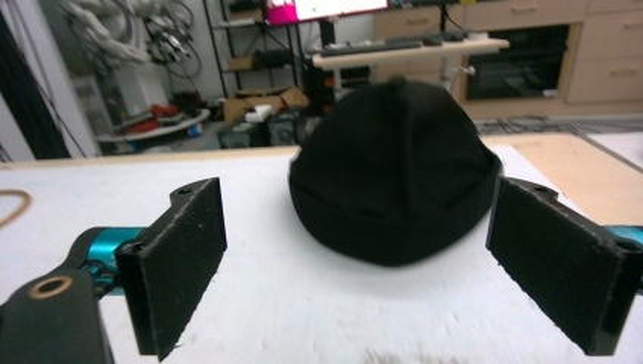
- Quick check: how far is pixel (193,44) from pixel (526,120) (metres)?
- It comes to 2.85 m.
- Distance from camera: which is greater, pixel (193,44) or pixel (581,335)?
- It's pixel (193,44).
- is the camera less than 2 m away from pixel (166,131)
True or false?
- false
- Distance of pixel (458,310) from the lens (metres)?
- Roughly 0.19 m.
